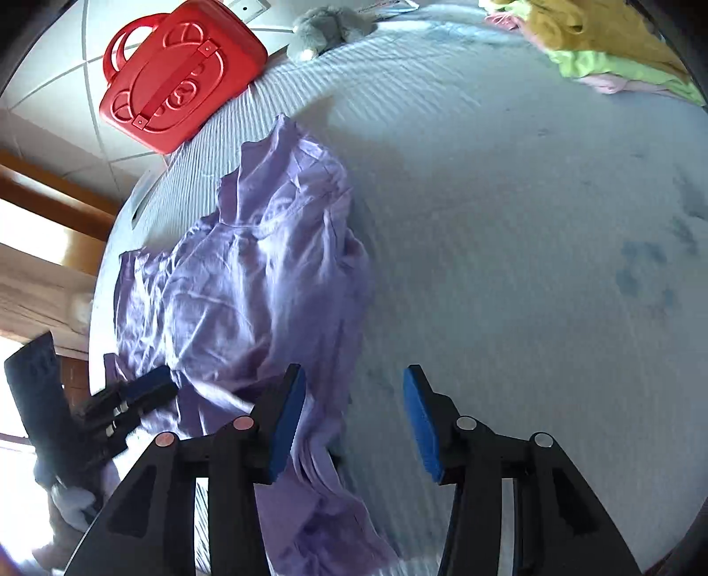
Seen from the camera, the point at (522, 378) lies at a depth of 11.9 cm.
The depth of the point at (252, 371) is 18.3 cm.
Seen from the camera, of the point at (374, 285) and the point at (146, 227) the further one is the point at (146, 227).
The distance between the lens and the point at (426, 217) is 16.3 cm.
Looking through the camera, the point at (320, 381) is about 16.4 cm away.
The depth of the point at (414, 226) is 16.6 cm.
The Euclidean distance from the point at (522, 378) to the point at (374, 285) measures 10.4 cm.
